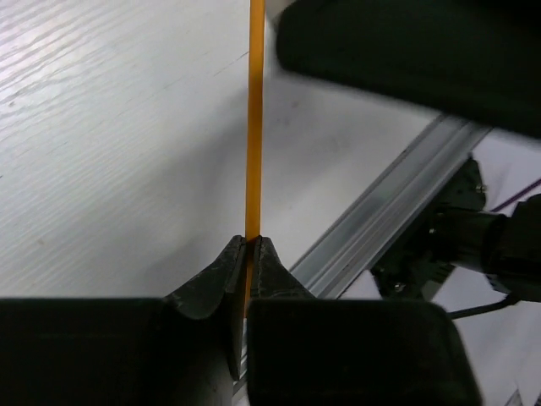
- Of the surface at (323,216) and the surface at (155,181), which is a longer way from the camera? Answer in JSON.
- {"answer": "surface at (323,216)"}
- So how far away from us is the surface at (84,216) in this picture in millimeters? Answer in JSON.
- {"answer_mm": 189}
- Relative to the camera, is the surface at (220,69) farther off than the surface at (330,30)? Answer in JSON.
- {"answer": true}
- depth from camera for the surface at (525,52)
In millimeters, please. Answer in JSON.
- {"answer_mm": 64}
